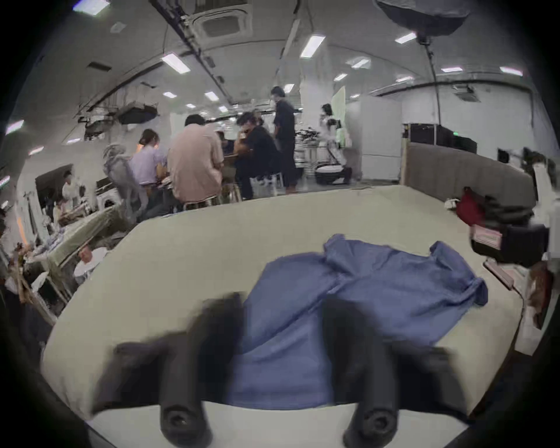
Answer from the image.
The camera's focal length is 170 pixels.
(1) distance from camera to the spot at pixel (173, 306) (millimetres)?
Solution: 316 mm
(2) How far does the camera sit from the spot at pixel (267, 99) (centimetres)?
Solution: 581.9 cm
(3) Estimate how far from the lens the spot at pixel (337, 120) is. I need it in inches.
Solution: 95.9 in
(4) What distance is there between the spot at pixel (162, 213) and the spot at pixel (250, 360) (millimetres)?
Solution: 1622 mm
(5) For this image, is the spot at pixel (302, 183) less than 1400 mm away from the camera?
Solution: no
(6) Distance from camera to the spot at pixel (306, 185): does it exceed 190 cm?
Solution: yes
